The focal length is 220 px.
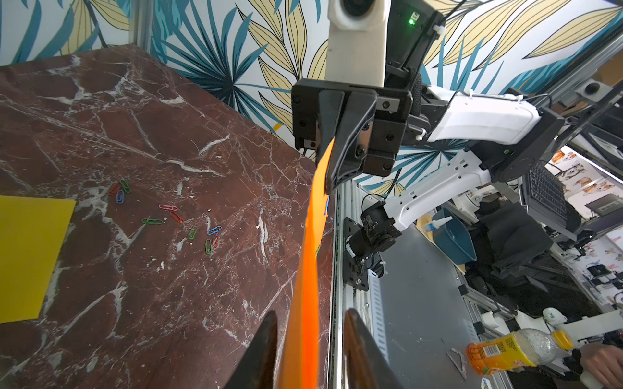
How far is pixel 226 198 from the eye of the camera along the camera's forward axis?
0.470 m

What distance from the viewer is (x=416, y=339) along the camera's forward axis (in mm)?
517

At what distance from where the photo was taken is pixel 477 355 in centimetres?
55.1

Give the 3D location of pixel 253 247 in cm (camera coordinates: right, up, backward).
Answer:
(-11.4, -10.2, -43.5)

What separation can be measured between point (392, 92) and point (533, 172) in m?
0.680

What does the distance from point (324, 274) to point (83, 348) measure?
1.233ft

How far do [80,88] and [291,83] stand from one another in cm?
47.6

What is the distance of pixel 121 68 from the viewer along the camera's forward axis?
0.531 meters

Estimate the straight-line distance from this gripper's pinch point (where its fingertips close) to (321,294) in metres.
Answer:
0.389

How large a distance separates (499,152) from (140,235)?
0.609 metres

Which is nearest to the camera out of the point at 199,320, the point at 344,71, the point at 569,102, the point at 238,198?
the point at 344,71

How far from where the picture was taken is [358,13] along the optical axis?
13.5 centimetres

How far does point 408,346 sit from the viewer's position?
0.492 m

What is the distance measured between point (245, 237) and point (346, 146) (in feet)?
1.142

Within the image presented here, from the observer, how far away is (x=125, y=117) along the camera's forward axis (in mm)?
452

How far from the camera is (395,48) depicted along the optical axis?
21.8cm

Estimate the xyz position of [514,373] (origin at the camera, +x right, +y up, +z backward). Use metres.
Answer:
(0.593, -0.493, -0.635)

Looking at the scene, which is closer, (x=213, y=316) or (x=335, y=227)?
(x=213, y=316)

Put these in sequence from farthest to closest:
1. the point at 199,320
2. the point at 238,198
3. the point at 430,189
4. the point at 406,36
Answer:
1. the point at 238,198
2. the point at 430,189
3. the point at 199,320
4. the point at 406,36

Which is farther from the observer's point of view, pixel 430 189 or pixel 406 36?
pixel 430 189

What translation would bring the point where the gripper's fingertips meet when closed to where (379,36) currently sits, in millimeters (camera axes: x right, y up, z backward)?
(48, 153, -57)

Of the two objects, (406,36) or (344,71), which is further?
(406,36)

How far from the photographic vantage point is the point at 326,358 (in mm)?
382

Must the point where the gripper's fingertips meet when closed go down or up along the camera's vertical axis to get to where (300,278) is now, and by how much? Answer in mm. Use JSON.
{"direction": "up", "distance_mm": 20}

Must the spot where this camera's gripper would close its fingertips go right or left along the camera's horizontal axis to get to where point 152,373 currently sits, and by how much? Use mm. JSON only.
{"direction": "left", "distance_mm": 188}

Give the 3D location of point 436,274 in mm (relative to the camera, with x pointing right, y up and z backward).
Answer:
(427, -259, -745)

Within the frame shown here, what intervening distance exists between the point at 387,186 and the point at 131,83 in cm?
82.0
